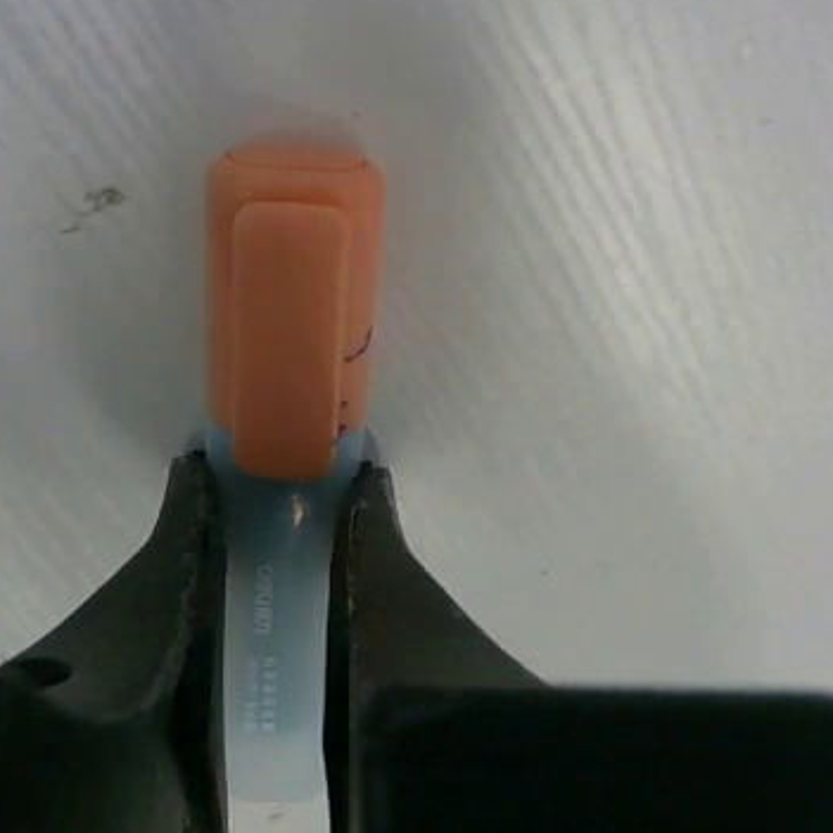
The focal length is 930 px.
Teleop here, how wide is the orange highlighter so I can set the jaws? Use millimetres.
=> approx. 21 mm
What's the camera depth reading for the orange highlighter? Use millimetres.
=> approx. 115 mm
